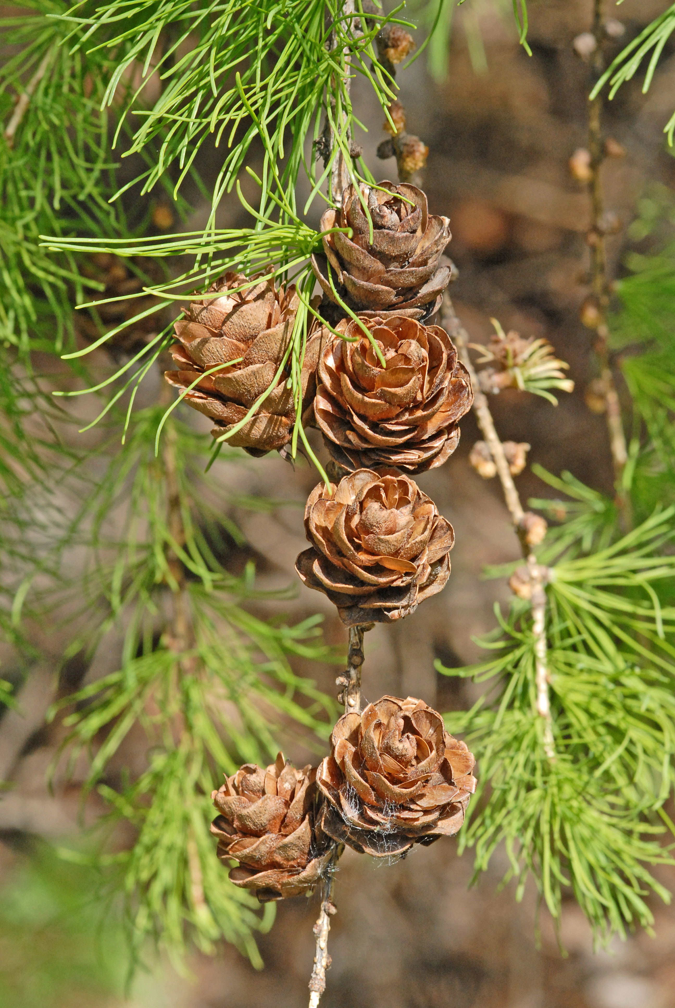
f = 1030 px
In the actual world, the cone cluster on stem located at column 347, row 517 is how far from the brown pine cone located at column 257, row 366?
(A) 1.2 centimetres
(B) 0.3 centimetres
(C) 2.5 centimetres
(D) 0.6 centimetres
C
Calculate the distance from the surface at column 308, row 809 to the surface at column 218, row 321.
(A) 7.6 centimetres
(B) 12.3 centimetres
A
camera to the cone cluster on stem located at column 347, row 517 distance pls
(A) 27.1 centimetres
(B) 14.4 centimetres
B
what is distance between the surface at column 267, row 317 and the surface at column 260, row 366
0.9 centimetres.
